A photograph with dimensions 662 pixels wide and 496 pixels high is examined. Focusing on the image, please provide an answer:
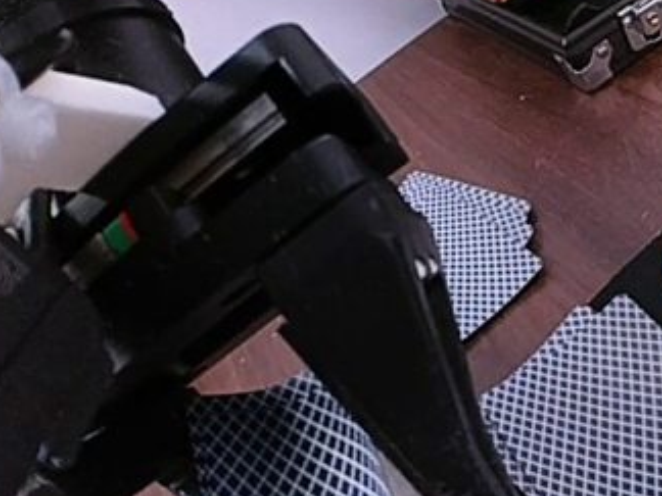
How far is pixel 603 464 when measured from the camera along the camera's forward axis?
0.185 meters

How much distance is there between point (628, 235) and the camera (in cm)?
24.2

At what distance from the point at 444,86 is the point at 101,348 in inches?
14.03

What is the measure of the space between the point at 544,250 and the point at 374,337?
184 millimetres

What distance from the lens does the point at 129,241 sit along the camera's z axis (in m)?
0.102

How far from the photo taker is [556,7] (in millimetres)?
354

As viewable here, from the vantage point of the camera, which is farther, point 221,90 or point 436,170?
point 436,170

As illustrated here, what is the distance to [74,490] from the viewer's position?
11.0 centimetres

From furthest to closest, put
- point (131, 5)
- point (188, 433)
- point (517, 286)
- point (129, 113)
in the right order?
point (517, 286) → point (188, 433) → point (131, 5) → point (129, 113)

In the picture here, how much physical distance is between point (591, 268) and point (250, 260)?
7.13 inches

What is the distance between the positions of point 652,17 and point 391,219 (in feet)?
0.868

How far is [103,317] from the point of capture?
0.103 m

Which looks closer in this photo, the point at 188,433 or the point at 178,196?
the point at 178,196

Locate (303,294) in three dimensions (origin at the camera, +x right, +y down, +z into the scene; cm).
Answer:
(-0.4, 0.6, 9.6)

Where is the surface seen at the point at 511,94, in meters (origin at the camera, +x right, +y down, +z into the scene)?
(0.094, -0.082, 0.352)

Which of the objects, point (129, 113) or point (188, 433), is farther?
point (188, 433)

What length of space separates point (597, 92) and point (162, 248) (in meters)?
0.270

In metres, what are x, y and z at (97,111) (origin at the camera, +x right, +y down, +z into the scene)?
(-0.031, -0.018, 0.088)

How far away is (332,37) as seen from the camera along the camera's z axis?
50.1cm

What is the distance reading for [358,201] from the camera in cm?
9.4

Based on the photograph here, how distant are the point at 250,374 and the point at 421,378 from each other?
231mm

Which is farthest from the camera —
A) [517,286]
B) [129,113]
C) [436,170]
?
[436,170]

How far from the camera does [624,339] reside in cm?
20.7
